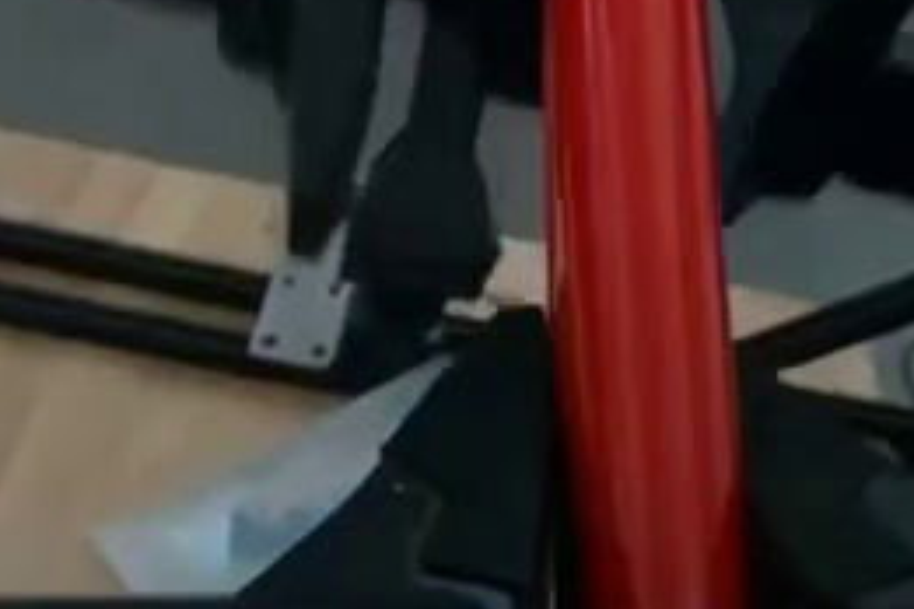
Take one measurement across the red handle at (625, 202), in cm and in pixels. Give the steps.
Physical size ≈ 1.3 cm
Endpoints: (550, 208), (714, 196)
Size in pixels = √((714 − 550)² + (208 − 196)²) = 164 px
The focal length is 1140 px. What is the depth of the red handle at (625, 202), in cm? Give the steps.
Distance = focal length × physical size / size in pixels = 1140 × 1.3 / 164 = 9.0 cm
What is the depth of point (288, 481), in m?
0.614
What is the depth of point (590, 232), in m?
0.087
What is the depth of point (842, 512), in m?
0.067
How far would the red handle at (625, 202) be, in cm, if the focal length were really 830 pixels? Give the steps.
Distance = focal length × physical size / size in pixels = 830 × 1.3 / 164 = 6.6 cm
